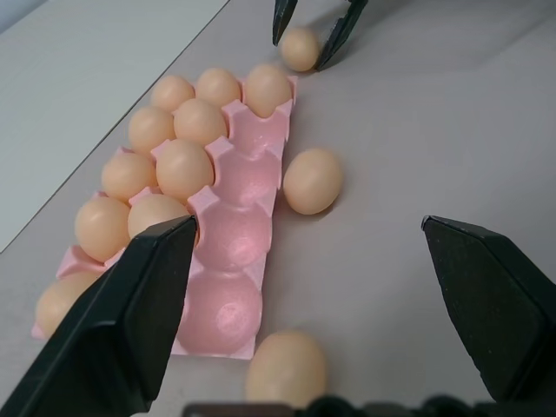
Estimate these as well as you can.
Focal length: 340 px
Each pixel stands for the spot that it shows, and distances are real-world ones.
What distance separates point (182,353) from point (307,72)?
26.1 centimeters
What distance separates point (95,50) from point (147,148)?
27.7 centimeters
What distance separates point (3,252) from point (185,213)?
17.9 centimeters
